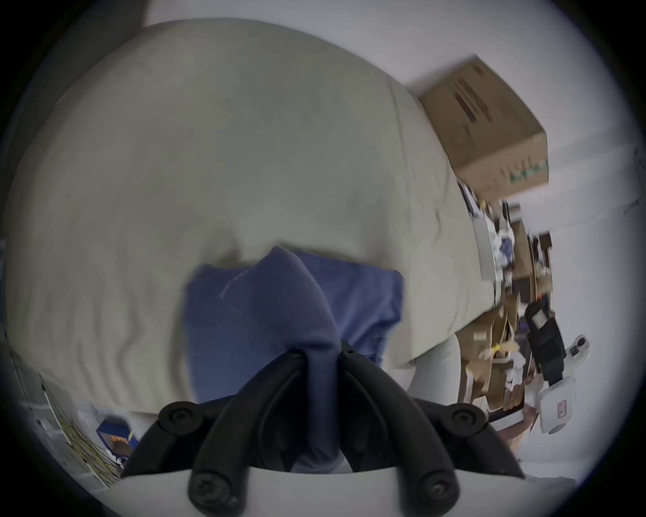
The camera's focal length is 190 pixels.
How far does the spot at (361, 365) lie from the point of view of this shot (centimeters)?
About 7.5 centimeters from the camera.
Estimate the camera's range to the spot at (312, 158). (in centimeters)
The camera is 28.0 centimeters from the spot at (312, 158).
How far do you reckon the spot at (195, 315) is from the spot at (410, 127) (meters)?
Just about 0.752 meters.
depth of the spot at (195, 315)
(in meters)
I'd say 0.160 meters.
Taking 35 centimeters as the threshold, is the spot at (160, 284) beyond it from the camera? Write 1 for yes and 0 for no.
0
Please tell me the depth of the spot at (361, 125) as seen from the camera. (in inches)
Looks like 14.4 inches.
